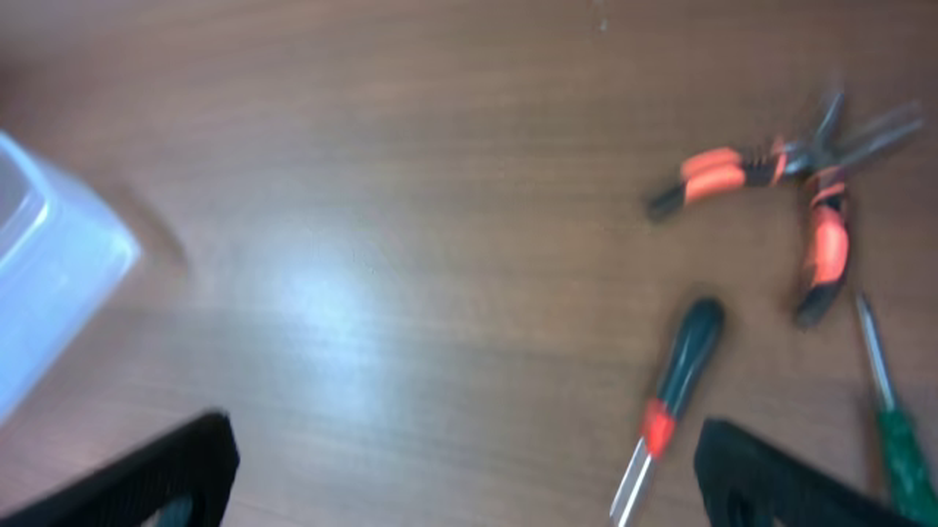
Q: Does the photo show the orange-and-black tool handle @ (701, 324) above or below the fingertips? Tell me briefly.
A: In the photo, the orange-and-black tool handle @ (701, 324) is above the fingertips.
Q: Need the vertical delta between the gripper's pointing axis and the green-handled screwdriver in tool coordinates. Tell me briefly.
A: The green-handled screwdriver is 11.4 centimetres down.
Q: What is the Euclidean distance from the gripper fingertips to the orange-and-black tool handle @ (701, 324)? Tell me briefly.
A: The orange-and-black tool handle @ (701, 324) is 23.0 centimetres away.
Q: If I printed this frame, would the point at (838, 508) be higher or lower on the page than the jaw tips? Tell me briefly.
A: In the frame, the point at (838, 508) appears lower than the jaw tips.
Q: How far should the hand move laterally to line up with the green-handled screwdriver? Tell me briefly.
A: Roughly 21.6 centimetres to the right for the green-handled screwdriver.
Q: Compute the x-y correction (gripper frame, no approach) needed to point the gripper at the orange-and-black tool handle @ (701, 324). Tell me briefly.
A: You'd move 13.8 centimetres to the right and 7.8 centimetres down.
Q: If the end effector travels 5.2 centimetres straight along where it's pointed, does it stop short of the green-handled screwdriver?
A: Yes
